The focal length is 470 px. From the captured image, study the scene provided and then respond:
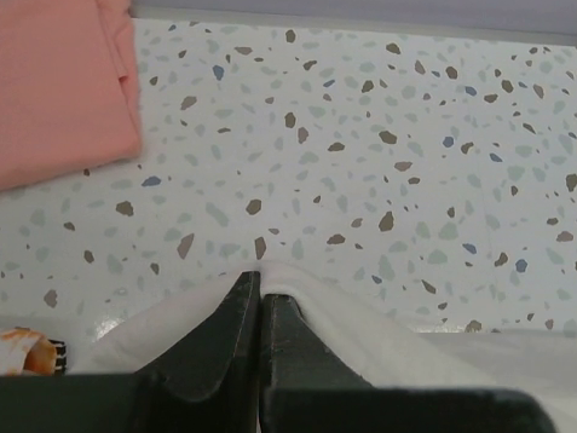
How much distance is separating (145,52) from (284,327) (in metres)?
0.523

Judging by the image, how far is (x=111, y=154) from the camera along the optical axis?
47.1 cm

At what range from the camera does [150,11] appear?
579mm

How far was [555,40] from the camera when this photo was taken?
24.18 inches

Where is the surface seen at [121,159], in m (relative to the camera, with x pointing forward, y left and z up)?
(0.496, 0.176, 0.061)

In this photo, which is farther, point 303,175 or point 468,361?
point 303,175

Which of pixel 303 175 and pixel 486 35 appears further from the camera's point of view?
pixel 486 35

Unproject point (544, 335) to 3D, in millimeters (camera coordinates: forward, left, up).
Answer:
(468, -256, -119)

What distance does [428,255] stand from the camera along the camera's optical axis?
19.23 inches

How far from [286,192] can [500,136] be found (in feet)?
0.867

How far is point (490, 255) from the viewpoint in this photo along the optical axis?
49.4 cm

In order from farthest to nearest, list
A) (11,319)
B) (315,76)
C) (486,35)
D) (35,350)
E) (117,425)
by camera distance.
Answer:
(486,35) > (315,76) > (11,319) > (35,350) > (117,425)

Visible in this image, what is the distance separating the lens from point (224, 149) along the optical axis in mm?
510

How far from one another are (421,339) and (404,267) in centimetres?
7.5

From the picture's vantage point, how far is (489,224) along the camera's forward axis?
0.507 m

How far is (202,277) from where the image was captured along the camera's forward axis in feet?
1.511

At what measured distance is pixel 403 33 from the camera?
58.9cm

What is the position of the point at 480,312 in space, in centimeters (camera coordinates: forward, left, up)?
(47.1, -19.3, -9.6)

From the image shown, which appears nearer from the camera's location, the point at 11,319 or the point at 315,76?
the point at 11,319

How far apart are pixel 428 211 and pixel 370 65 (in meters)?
0.193

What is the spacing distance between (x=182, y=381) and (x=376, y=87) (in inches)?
20.90

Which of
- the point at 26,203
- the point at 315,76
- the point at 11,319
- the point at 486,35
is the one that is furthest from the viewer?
the point at 486,35

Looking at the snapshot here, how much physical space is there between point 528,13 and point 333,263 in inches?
16.59
